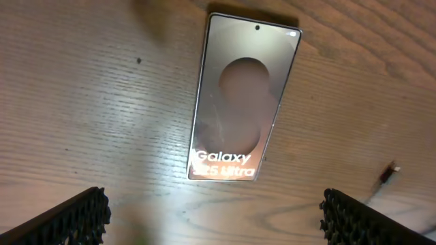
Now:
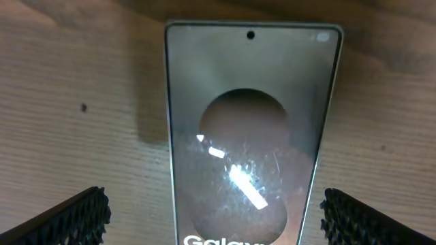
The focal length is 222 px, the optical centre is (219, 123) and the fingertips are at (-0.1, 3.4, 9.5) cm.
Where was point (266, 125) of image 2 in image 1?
[257, 81]
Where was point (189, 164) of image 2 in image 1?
[208, 104]
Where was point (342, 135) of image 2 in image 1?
[293, 89]
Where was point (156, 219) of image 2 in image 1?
[175, 143]
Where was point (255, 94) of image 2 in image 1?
[254, 61]
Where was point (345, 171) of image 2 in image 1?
[292, 111]
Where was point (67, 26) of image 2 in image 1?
[139, 3]
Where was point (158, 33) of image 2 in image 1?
[201, 17]
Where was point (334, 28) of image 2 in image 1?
[298, 30]
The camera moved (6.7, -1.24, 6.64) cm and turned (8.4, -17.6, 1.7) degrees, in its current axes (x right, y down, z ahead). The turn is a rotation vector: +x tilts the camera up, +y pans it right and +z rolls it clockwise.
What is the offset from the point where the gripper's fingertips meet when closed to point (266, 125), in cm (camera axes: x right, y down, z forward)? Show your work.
Same point in image 1: (257, 81)
Lens distortion: small
Without the rotation = (257, 81) rotated by (-8.4, 17.6, -1.7) degrees = (331, 109)
Disparity in x = 331 - 266 = 65 px
Pixels from centre = 331 - 219 = 112 px
Depth = (focal length × move right - pixels from centre × move ahead) / disparity = (222 × 6.7 - 112 × 6.64) / 65 = (1487.4 - 743.68) / 65 = 743.72 / 65 = 11.4 cm
Right of the camera = (x - centre x) × depth / focal length = (266 - 219) × 11.4 / 222 = 2.4 cm
Down from the camera = (y - centre y) × depth / focal length = (125 - 123) × 11.4 / 222 = 0.1 cm
From the fingertips = (right, down, depth) - fingertips = (2.4, 0.1, 11.4) - (-0.1, 3.4, 9.5) = (2.5, -3.3, 1.9) cm
Would closing now pinch that exact spot? no
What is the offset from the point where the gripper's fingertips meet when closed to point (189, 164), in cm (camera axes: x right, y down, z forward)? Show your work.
Same point in image 1: (208, 104)
Lens distortion: small
Without the rotation = (208, 104) rotated by (-8.4, 17.6, -1.7) degrees = (277, 136)
Disparity in x = 277 - 189 = 88 px
Pixels from centre = 277 - 219 = 58 px
Depth = (focal length × move right - pixels from centre × move ahead) / disparity = (222 × 6.7 - 58 × 6.64) / 88 = (1487.4 - 385.12) / 88 = 1102.28 / 88 = 12.5 cm
Right of the camera = (x - centre x) × depth / focal length = (189 - 219) × 12.5 / 222 = -1.7 cm
Down from the camera = (y - centre y) × depth / focal length = (164 - 123) × 12.5 / 222 = 2.3 cm
From the fingertips = (right, down, depth) - fingertips = (-1.7, 2.3, 12.5) - (-0.1, 3.4, 9.5) = (-1.6, -1.1, 3.0) cm
Would closing now pinch that exact spot? no
